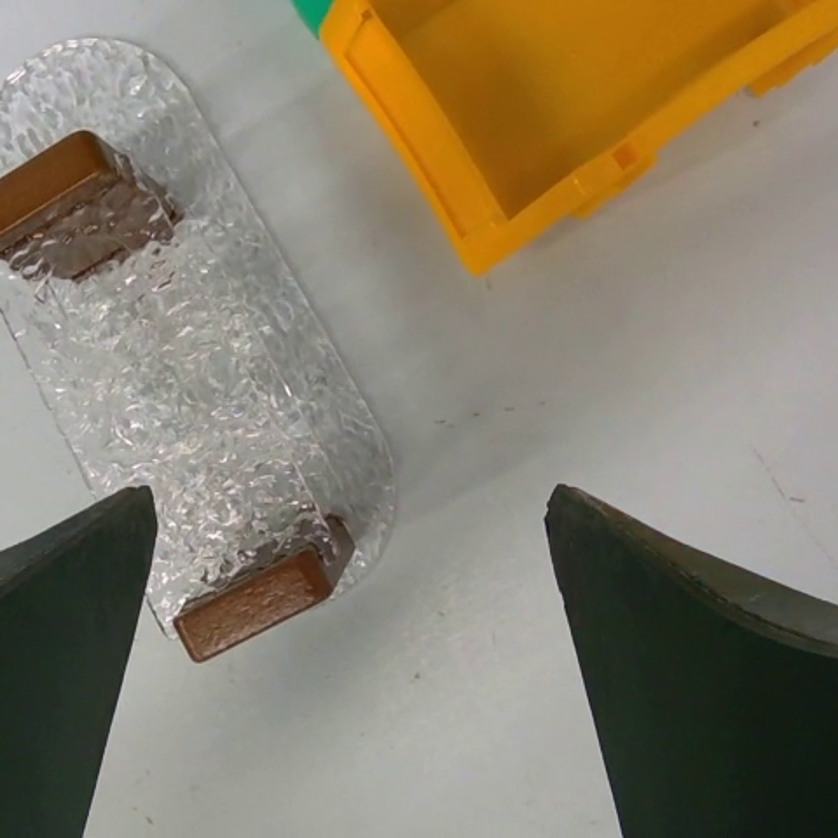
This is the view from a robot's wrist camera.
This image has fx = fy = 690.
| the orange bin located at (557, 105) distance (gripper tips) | 23.7cm |
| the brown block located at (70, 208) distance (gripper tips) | 18.1cm |
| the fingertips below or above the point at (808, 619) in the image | above |
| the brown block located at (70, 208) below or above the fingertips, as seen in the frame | above |
